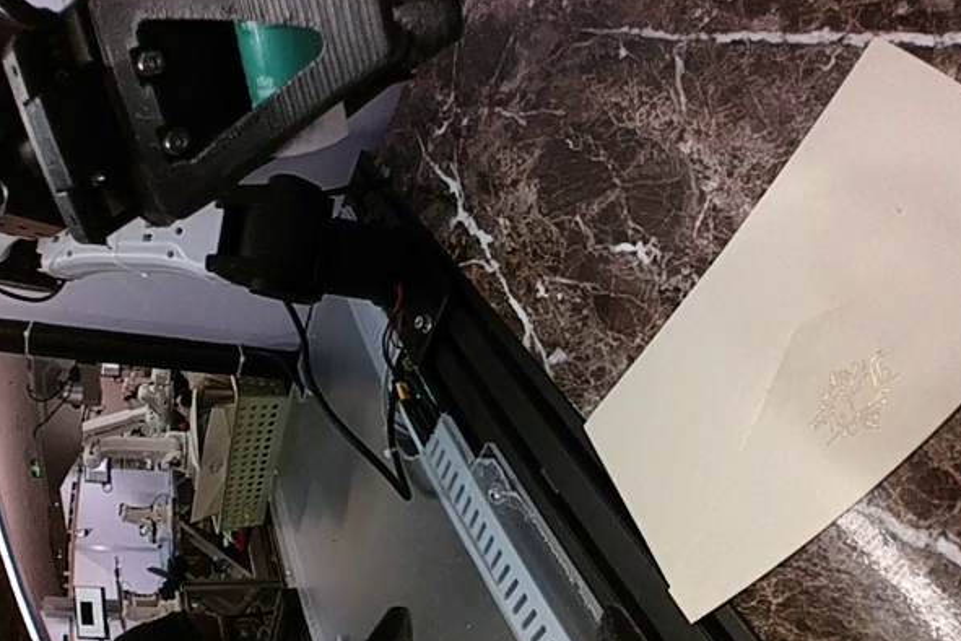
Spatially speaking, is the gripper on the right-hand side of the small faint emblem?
no
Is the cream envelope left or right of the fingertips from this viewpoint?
right
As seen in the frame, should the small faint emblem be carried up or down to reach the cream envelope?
up
